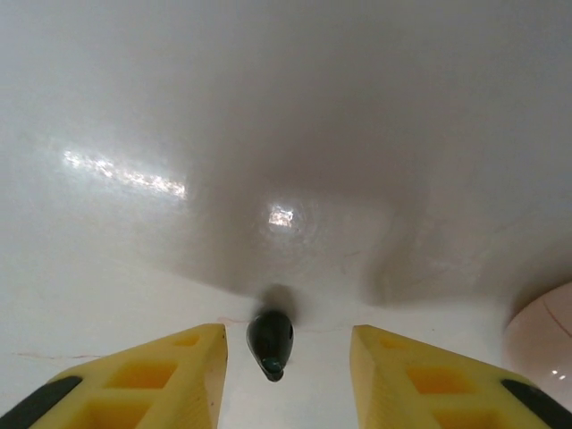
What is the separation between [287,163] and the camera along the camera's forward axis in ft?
0.26

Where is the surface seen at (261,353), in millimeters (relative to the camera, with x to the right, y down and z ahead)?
(-6, 37, 94)

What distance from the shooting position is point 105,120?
0.08 meters

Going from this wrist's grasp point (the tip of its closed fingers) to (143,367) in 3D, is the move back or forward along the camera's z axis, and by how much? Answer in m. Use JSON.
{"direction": "back", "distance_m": 0.023}

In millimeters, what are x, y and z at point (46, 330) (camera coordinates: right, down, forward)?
(-81, 39, 119)

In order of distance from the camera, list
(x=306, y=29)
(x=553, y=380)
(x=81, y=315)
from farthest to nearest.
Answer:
(x=81, y=315), (x=553, y=380), (x=306, y=29)

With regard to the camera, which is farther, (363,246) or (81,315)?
(81,315)

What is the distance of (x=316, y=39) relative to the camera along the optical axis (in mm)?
65

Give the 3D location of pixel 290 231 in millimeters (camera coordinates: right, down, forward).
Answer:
(2, 4, 89)

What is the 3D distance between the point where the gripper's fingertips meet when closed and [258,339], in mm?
9

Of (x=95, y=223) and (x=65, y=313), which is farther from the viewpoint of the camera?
(x=65, y=313)

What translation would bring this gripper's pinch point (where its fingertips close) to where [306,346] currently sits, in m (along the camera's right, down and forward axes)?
(0.006, 0.009, 0.020)

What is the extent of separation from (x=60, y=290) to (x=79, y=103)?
2.46 inches

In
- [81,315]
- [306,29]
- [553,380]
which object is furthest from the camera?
[81,315]

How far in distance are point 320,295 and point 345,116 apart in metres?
0.05

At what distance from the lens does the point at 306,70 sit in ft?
0.22

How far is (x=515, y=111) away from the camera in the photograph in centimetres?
6.9

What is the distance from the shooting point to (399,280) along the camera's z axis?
96 millimetres

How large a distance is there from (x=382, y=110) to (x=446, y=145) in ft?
0.05

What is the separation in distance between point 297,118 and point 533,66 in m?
0.04

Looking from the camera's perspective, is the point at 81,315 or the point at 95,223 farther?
the point at 81,315

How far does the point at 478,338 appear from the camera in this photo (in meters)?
0.11

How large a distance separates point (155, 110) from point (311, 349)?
0.09m

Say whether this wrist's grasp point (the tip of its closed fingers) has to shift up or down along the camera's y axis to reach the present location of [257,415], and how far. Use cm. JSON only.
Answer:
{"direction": "down", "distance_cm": 4.7}

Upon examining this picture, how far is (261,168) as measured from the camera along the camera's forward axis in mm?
80

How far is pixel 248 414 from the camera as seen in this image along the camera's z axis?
0.14 metres

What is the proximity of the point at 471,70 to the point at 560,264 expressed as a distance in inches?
2.31
